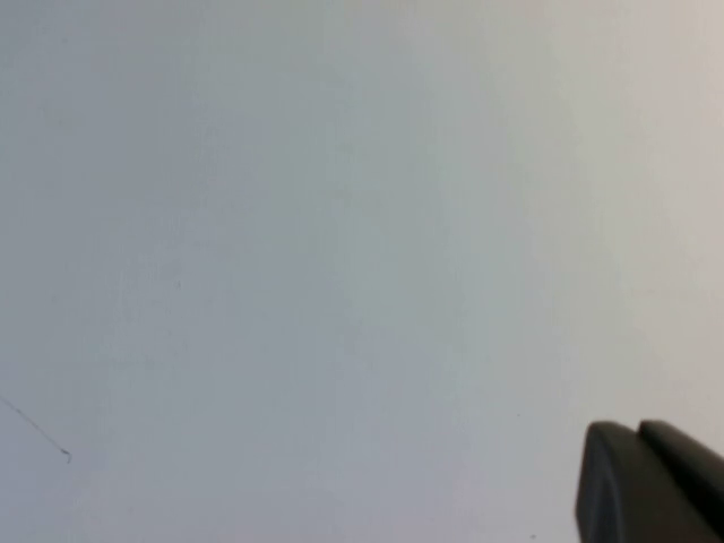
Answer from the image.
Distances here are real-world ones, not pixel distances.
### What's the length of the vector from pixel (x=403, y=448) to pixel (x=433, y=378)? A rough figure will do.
4cm

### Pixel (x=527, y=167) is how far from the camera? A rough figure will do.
37cm

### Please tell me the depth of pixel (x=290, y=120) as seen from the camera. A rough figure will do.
36cm

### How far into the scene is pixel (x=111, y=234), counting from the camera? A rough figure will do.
36cm

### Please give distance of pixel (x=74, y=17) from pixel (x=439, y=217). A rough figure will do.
22cm

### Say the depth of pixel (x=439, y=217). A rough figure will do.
37cm

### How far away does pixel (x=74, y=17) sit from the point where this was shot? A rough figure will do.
36cm

